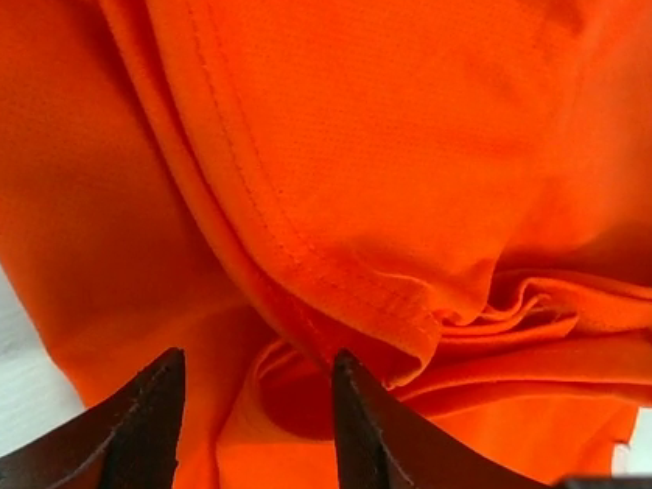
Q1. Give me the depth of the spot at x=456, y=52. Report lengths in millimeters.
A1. I'd estimate 145 millimeters.

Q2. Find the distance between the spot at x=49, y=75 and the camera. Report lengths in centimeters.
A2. Its depth is about 11.5 centimeters.

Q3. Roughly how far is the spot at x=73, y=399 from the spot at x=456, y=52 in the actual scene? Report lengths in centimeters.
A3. That's roughly 13.4 centimeters.

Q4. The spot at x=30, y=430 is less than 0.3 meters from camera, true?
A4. yes

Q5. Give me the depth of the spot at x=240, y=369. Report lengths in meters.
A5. 0.177 meters, roughly.

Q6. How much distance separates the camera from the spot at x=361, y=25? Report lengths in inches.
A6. Looks like 5.3 inches.

